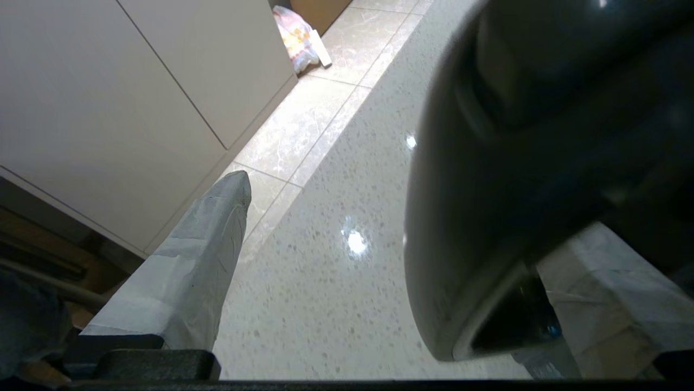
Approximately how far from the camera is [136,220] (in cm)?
124.0

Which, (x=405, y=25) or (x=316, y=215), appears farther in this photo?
(x=405, y=25)

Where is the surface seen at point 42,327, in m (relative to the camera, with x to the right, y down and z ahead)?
(-0.564, 0.238, 0.657)

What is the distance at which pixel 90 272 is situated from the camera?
1364mm

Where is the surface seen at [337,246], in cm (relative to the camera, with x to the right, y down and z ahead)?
(-0.6, 3.6, 27.5)

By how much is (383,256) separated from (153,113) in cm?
117.3

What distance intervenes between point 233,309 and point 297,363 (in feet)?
0.22

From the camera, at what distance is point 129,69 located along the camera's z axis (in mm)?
1066

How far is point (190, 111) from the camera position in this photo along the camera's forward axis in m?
1.29

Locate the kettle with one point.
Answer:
(541, 162)

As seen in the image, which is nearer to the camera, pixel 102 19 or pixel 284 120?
pixel 102 19

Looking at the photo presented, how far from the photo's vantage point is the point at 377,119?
338mm

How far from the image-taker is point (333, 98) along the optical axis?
1646 mm

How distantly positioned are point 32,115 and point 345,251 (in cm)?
105.5

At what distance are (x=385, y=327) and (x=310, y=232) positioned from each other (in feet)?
0.31

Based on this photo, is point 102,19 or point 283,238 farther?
point 102,19

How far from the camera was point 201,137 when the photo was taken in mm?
1364

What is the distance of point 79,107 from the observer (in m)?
0.99
